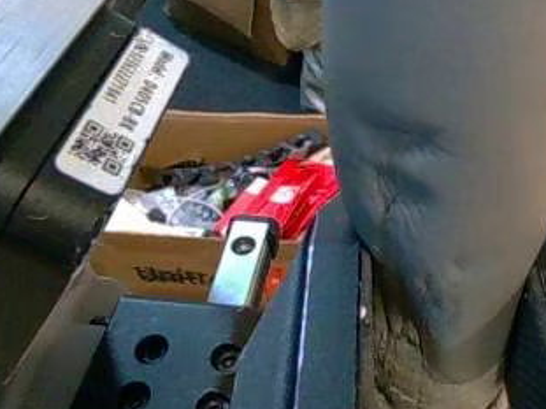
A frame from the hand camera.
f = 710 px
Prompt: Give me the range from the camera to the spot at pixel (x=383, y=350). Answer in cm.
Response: I'd say 8.6 centimetres.

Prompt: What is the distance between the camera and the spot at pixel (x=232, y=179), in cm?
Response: 127.1 centimetres from the camera.

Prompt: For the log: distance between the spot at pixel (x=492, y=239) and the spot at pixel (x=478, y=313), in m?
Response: Straight line: 0.011 metres.

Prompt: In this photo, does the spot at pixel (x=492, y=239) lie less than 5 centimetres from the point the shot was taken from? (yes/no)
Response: No

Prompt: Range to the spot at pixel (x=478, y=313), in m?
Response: Roughly 0.076 metres.

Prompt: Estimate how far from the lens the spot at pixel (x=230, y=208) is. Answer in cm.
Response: Maybe 121.9 centimetres.

